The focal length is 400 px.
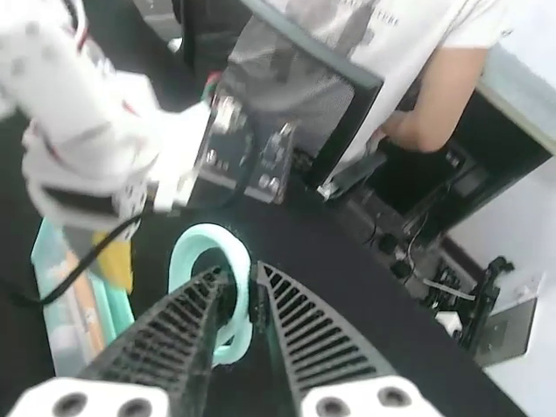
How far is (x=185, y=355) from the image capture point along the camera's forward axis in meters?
0.089

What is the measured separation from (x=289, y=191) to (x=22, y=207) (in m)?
0.331

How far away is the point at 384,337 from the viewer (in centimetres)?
50.2

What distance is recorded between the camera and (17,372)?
33.0 centimetres

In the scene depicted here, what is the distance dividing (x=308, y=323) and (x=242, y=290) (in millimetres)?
36

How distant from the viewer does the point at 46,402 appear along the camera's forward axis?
68 millimetres

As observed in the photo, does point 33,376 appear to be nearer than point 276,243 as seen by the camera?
Yes

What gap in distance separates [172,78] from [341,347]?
0.620m

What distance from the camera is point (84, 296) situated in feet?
1.209

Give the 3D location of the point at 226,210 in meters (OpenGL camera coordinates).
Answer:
(-0.067, -0.003, -0.516)

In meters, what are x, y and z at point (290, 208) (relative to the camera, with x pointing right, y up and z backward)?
(0.017, -0.001, -0.563)

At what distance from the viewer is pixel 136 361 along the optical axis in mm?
85

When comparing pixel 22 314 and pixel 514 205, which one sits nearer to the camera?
pixel 22 314

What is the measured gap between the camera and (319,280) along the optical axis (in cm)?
51.1

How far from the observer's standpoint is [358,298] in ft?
1.706

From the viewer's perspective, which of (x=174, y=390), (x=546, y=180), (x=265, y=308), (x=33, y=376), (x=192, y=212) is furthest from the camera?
(x=546, y=180)

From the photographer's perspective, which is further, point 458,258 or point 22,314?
point 458,258

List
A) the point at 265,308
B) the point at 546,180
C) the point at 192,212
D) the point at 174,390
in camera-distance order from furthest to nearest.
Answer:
1. the point at 546,180
2. the point at 192,212
3. the point at 265,308
4. the point at 174,390

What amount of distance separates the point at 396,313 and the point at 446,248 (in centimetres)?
134.9

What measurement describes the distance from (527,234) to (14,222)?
1.630 m

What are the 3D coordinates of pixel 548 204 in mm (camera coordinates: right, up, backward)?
(958, 14, -1426)

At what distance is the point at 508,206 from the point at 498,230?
109 millimetres

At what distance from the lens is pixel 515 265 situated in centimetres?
155.8
